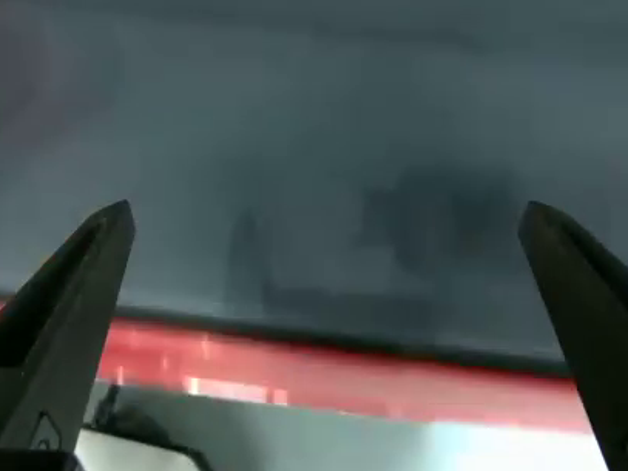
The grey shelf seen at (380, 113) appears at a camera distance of 23.2 centimetres.
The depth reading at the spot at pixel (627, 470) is 8.7 centimetres.
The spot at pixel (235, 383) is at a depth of 19.8 centimetres.
